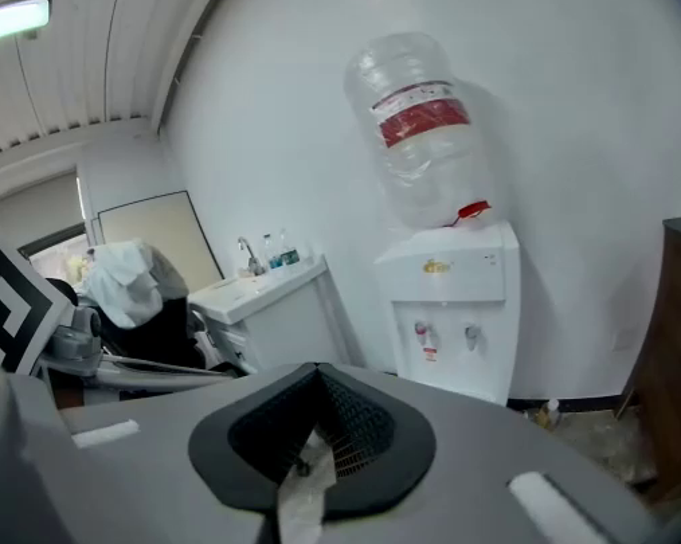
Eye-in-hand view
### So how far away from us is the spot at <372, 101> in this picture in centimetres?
33.6 centimeters.

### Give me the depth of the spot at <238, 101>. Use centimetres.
75.1 centimeters.

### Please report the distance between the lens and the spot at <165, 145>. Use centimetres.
132.6 centimeters.

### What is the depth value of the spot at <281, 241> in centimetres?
84.3 centimeters.

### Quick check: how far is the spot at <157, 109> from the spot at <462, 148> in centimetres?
228.1 centimeters.

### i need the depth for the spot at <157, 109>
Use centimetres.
104.1 centimeters.

